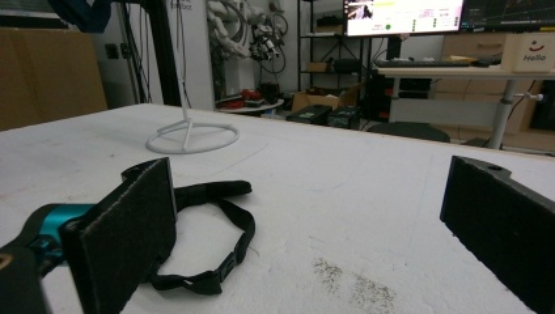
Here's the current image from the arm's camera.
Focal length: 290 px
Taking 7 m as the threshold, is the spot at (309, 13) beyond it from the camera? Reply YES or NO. NO
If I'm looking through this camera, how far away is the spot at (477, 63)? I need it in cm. 135.9 cm
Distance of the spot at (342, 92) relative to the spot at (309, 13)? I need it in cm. 102.0 cm
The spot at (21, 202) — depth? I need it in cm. 27.0 cm
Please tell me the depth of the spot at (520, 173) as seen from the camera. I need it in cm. 29.6 cm
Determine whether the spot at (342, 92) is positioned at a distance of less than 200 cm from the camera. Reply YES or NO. NO
